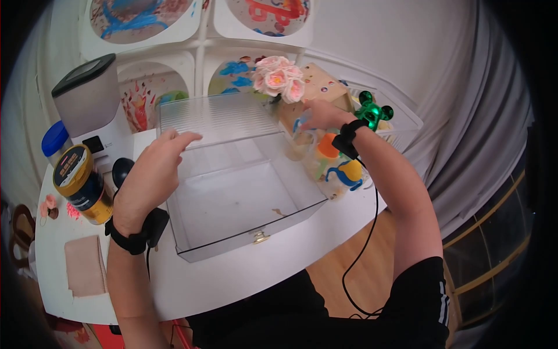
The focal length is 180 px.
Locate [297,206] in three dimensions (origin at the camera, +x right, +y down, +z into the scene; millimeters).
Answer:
(83, 105, 478)

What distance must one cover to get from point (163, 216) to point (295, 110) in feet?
1.853

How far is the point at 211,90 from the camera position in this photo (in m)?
0.713

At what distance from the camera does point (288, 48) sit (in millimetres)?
670

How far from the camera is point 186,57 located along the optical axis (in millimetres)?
531

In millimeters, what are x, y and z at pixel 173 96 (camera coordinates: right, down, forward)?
(-391, -294, 626)

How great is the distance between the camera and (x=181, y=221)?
0.378m

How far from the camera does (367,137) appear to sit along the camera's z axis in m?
0.302

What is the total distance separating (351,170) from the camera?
419 millimetres

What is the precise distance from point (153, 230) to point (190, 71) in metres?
0.609

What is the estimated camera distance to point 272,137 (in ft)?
2.102

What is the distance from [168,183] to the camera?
212 millimetres

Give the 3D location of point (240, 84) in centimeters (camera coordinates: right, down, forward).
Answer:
(-13.2, -40.3, 79.1)

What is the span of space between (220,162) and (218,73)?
435 millimetres

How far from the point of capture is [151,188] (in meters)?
0.187

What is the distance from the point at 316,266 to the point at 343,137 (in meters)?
0.945

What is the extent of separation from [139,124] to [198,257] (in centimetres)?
62.4

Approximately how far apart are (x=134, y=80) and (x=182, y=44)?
0.229 m
